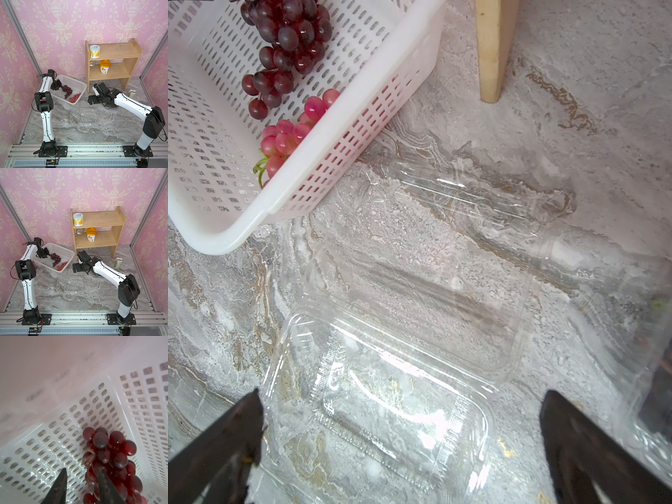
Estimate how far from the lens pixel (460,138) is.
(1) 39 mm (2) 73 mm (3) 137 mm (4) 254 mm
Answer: 4
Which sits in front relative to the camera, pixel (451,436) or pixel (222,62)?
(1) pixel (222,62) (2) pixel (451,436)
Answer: 2
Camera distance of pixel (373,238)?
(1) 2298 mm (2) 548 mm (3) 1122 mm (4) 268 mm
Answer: 4
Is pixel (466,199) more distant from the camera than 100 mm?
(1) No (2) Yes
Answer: 2
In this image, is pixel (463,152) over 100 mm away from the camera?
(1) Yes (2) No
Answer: 1
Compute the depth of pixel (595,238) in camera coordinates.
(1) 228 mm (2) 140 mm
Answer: 1
